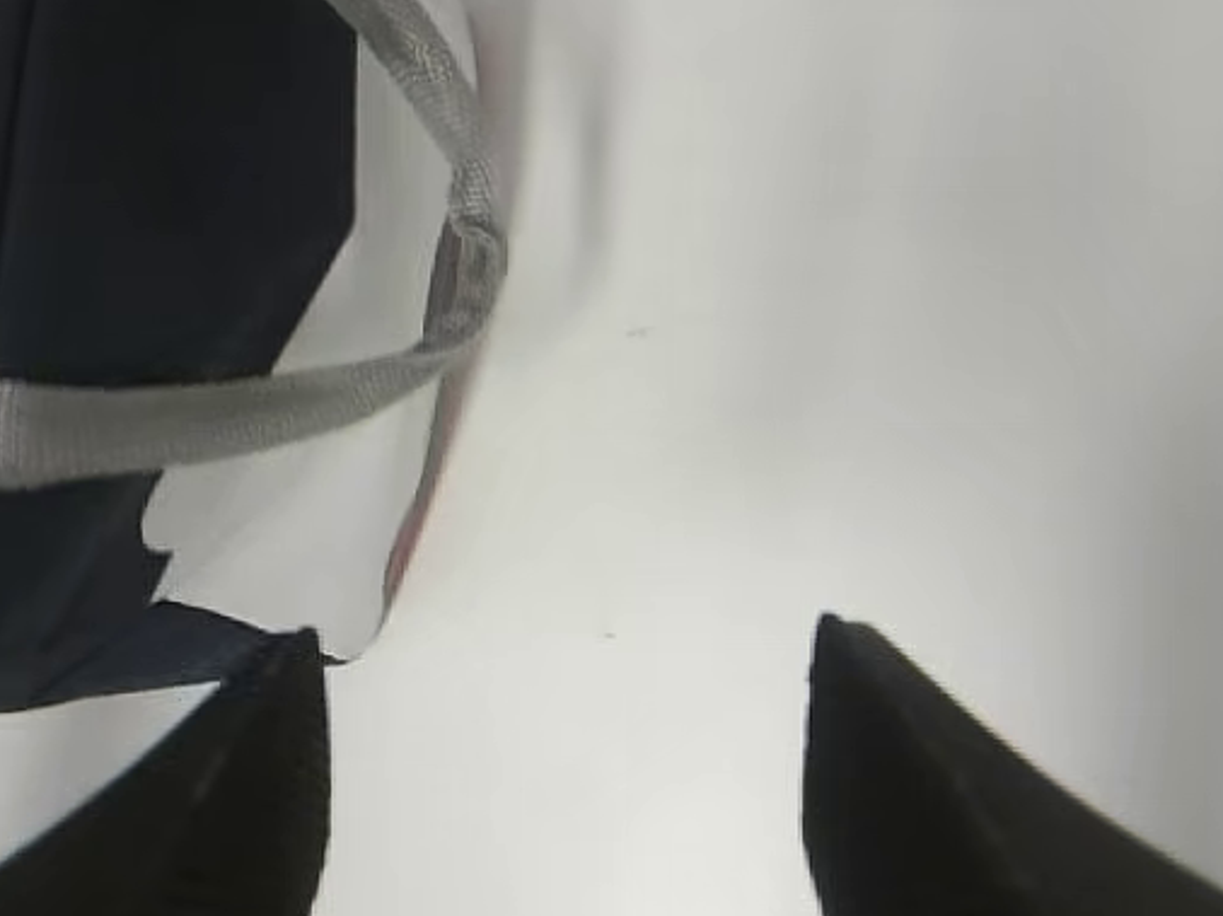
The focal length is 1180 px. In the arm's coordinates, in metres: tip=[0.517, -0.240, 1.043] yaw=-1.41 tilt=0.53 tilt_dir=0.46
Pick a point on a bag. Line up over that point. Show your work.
Bag: pixel (76, 138)
Going straight down, the gripper lands at: (691, 607)
Gap right in the image ~ -0.090 m
Gap up in the image ~ 0.087 m
Image right, in the arm's axes = (cos(yaw), sin(yaw)) = (cos(-1.41), sin(-1.41)) = (0.160, -0.987)
Image up, in the arm's axes = (-sin(yaw), cos(yaw)) = (0.987, 0.160)
Move = gap right * image right + gap up * image up = -0.090 * (0.160, -0.987) + 0.087 * (0.987, 0.160) = (0.071, 0.103) m
Goal = tip + move = (0.517, -0.240) + (0.071, 0.103) = (0.588, -0.137) m
Distance to move = sqrt(0.071**2 + 0.103**2) = 0.125 m
Lined up before moving (within 0.02 m)? 0.125 >= 0.02, so no
